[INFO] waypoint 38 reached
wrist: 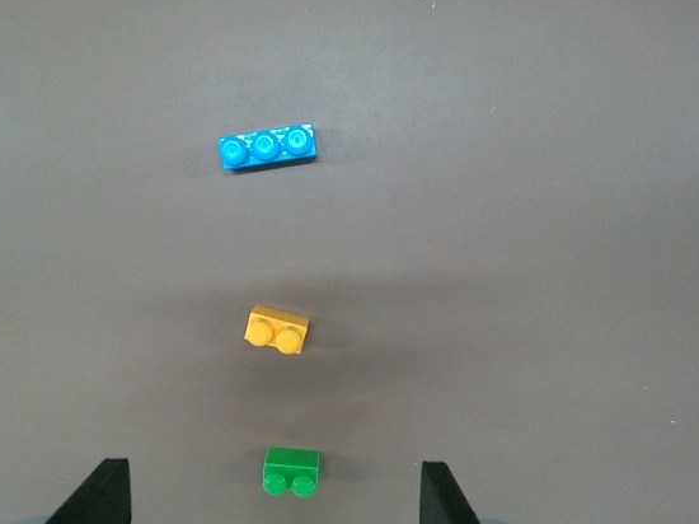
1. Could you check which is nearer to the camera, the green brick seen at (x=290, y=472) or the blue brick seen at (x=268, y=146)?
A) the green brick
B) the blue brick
B
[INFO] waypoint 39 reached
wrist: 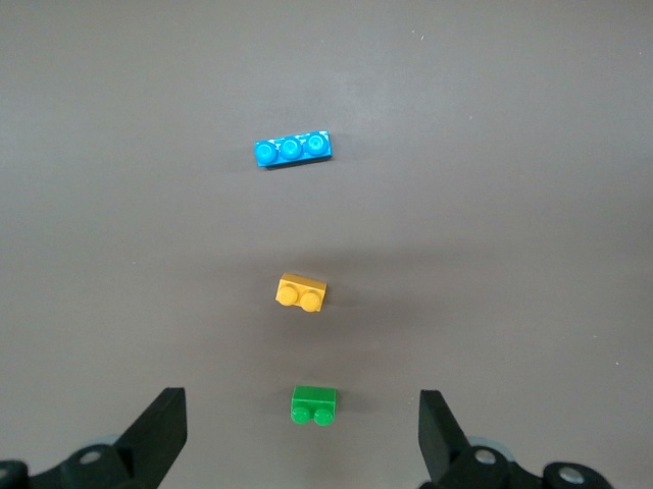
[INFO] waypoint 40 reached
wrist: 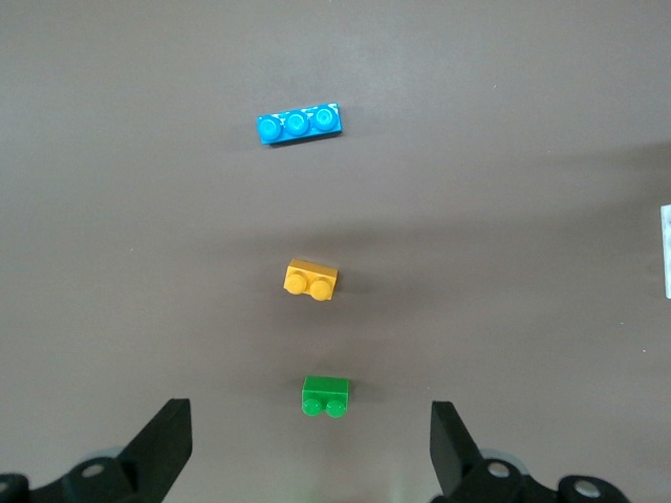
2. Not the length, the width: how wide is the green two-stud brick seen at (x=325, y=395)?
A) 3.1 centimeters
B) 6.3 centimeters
B
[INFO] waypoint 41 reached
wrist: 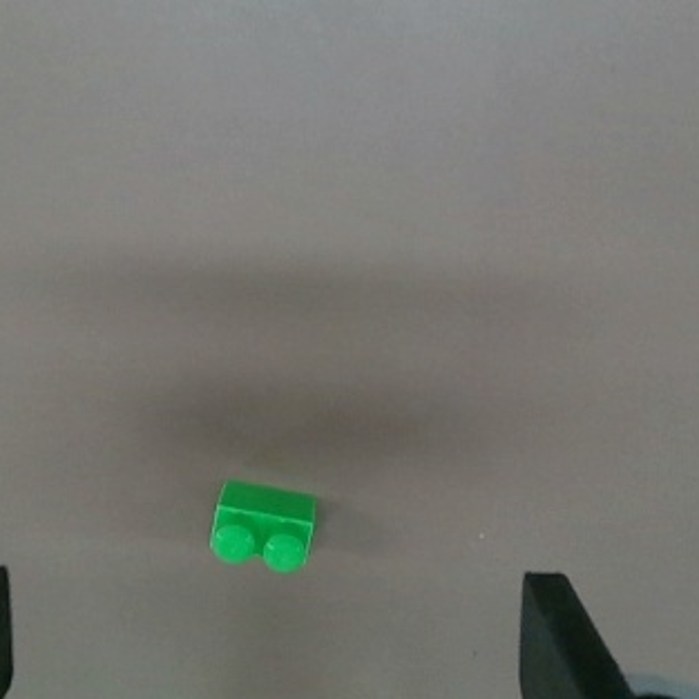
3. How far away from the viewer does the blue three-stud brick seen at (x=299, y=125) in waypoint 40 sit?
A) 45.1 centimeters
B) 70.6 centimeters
A
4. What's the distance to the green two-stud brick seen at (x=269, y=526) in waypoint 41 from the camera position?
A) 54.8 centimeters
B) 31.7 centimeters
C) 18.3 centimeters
A
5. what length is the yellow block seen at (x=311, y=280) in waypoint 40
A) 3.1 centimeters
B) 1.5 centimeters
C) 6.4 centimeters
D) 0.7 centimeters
C
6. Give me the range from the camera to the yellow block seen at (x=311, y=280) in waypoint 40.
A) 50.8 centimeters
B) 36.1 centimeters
A
